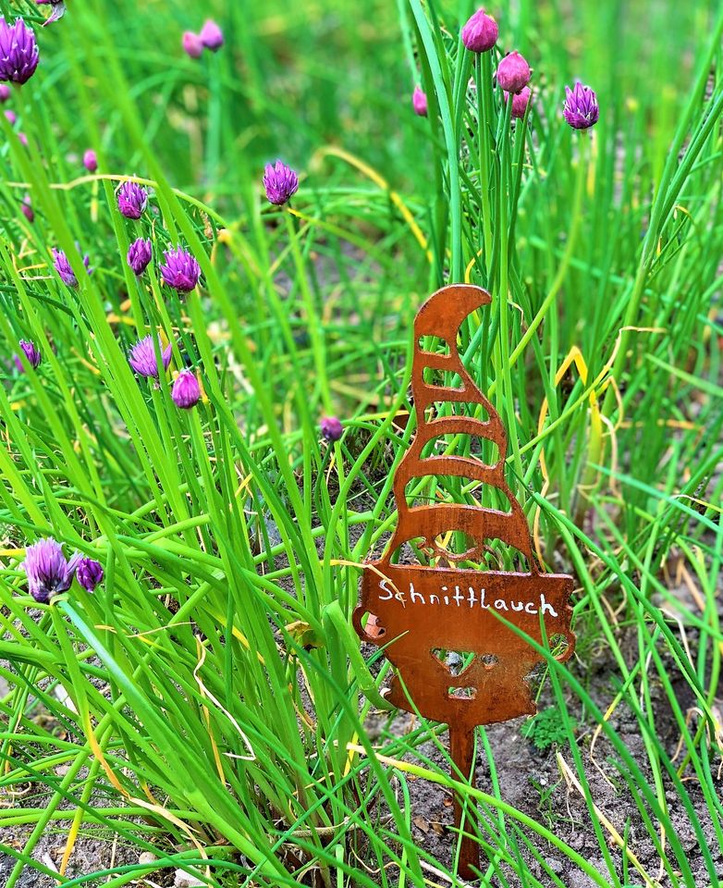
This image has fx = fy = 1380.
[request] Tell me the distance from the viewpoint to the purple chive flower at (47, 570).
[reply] The purple chive flower at (47, 570) sits about 0.545 m away.
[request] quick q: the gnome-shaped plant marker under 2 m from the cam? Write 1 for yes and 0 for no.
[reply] 1
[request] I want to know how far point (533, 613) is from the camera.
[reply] Roughly 0.606 m from the viewpoint.
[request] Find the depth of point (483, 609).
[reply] Its depth is about 0.608 m.
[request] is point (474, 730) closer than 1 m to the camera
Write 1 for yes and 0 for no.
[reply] 1
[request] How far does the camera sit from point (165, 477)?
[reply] Looks like 0.618 m.
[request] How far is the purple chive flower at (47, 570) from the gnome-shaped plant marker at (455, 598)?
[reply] Looks like 0.178 m.
